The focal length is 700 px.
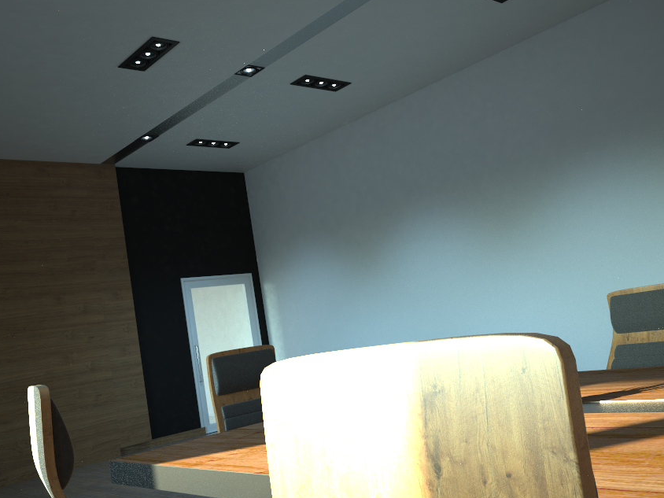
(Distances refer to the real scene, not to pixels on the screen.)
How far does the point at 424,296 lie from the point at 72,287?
4.27 metres

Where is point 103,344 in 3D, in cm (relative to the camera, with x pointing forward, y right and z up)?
(861, -284, -118)

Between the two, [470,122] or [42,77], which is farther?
[470,122]

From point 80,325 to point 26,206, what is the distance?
1.55 metres

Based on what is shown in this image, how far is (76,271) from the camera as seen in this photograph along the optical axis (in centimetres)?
857

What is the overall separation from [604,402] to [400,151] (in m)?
6.42

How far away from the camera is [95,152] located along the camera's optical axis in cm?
855

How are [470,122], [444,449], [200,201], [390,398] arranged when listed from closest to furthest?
[444,449], [390,398], [470,122], [200,201]

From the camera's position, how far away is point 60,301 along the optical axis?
8371 mm

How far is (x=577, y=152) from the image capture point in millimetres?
6716

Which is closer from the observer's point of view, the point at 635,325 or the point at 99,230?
the point at 635,325

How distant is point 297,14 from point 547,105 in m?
2.71

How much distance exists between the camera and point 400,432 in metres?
0.65

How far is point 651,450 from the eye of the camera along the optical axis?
1.43 metres

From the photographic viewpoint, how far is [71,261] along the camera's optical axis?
337 inches

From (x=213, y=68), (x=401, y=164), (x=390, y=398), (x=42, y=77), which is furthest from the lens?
(x=401, y=164)

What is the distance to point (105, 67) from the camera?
20.3ft

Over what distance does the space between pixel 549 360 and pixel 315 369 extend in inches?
11.0

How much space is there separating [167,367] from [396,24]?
540cm

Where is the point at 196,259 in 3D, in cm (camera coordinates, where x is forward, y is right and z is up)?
(985, -192, -15)

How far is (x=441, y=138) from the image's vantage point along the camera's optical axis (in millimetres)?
7904

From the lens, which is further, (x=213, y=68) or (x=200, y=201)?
(x=200, y=201)

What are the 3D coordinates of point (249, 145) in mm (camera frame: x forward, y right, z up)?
(9274, -1096, 1368)
